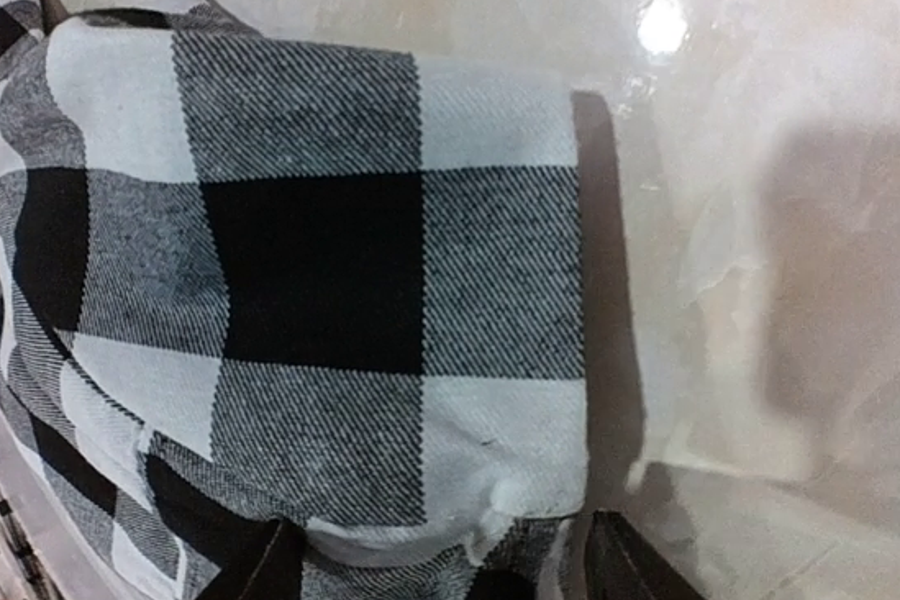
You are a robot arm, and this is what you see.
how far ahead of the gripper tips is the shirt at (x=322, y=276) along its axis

~0.8in

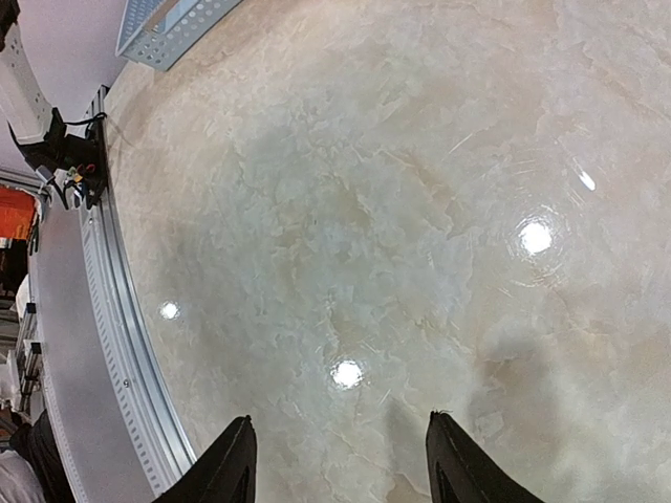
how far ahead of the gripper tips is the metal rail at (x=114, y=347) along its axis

~9.7in

